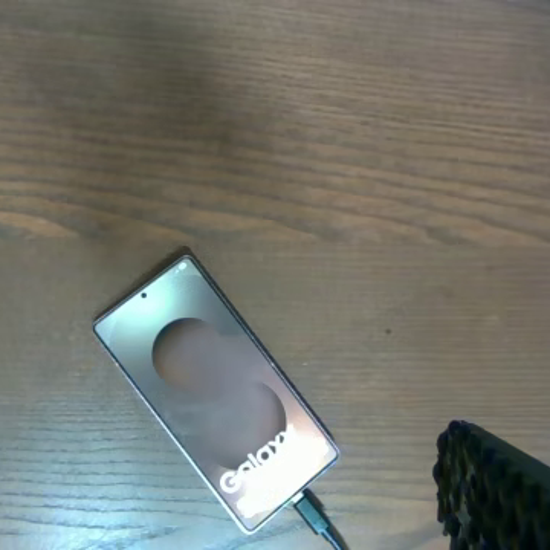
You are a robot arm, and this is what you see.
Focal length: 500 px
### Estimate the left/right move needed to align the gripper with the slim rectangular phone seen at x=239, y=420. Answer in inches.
Compared with the fingertips, the slim rectangular phone seen at x=239, y=420 sits off to the side by 0.5 inches right.

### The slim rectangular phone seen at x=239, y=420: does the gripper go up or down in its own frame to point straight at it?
For pointing at the slim rectangular phone seen at x=239, y=420, the required vertical shift in the gripper frame is down.

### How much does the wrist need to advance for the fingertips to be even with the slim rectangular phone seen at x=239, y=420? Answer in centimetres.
The remaining forward travel before the fingers are even with the slim rectangular phone seen at x=239, y=420 is 16.8 centimetres.

